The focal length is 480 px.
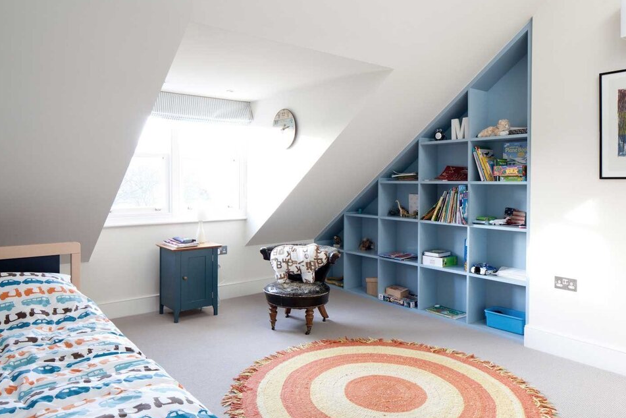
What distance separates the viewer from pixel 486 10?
3.24m

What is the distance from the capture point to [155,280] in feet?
14.9

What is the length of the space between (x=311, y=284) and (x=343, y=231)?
163 cm

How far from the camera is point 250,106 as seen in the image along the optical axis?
16.5 ft

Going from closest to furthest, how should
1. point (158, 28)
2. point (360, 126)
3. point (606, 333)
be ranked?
point (158, 28)
point (606, 333)
point (360, 126)

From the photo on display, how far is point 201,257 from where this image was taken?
14.1 ft

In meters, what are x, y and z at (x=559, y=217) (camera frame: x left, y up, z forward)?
(-1.72, -0.06, 3.39)

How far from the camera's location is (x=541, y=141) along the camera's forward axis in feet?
11.4

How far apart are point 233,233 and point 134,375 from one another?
10.7 feet

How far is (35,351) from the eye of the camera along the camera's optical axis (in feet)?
6.81

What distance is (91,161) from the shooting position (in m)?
3.08

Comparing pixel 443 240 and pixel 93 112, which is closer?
pixel 93 112

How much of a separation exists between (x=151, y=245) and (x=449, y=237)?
2.80 m

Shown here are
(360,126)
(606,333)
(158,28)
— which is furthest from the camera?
(360,126)

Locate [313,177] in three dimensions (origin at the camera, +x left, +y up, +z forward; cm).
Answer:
(-1, 29, 435)

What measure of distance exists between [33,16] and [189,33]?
0.87 metres

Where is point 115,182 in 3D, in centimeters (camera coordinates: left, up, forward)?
(136, 18, 331)

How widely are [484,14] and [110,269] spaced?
142 inches

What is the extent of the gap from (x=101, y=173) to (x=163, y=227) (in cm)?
142

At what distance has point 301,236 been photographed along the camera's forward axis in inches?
213

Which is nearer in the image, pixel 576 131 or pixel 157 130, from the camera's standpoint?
pixel 576 131

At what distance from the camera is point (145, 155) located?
4.52m

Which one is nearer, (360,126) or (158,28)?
(158,28)
